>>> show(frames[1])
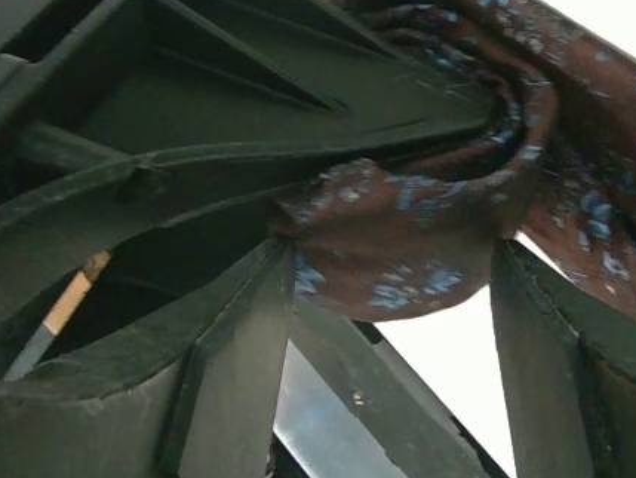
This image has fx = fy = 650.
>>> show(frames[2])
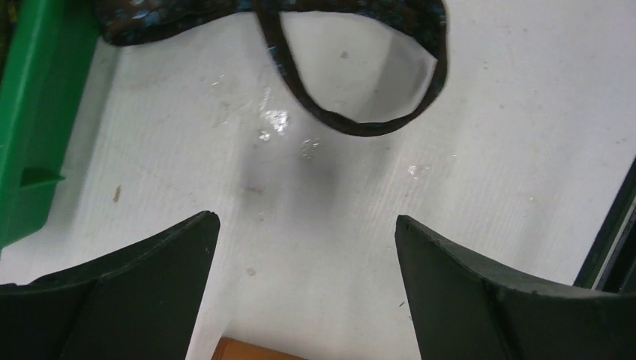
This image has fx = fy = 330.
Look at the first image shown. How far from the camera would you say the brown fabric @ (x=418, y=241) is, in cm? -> Depth: 13.9cm.
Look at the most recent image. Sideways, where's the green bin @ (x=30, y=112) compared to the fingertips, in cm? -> That's 14.2cm left.
